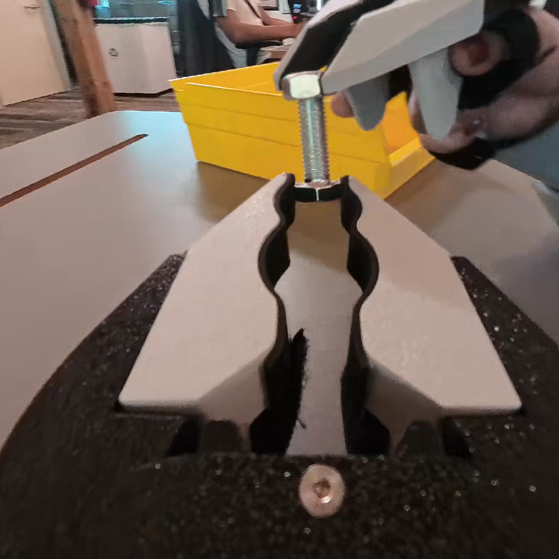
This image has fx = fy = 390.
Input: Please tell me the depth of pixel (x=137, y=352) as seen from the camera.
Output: Approximately 7.7 centimetres
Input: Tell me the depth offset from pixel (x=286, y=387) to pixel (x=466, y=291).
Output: Approximately -13.4 centimetres
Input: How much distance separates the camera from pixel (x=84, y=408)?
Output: Approximately 7.0 centimetres
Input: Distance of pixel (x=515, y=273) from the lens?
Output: Approximately 27.5 centimetres
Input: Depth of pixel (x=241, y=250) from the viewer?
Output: Approximately 9.8 centimetres
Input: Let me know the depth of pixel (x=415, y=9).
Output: Approximately 10.9 centimetres
